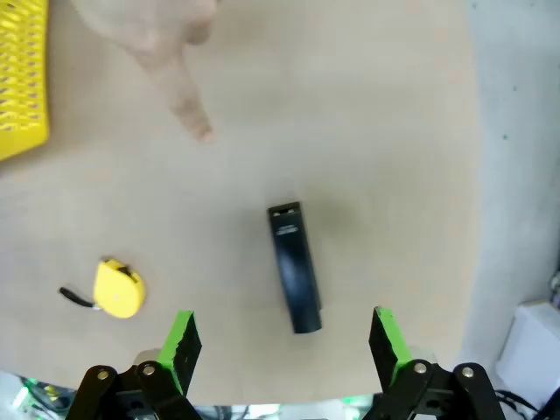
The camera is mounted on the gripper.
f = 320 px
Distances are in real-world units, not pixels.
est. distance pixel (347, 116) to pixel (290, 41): 9.0 centimetres
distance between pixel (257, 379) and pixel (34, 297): 33.1 centimetres
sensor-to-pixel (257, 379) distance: 36.4 centimetres
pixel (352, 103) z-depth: 28.0 centimetres
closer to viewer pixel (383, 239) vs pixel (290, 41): pixel (290, 41)
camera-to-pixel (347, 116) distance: 28.3 centimetres
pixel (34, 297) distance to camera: 34.2 centimetres
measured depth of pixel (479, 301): 104.8 centimetres
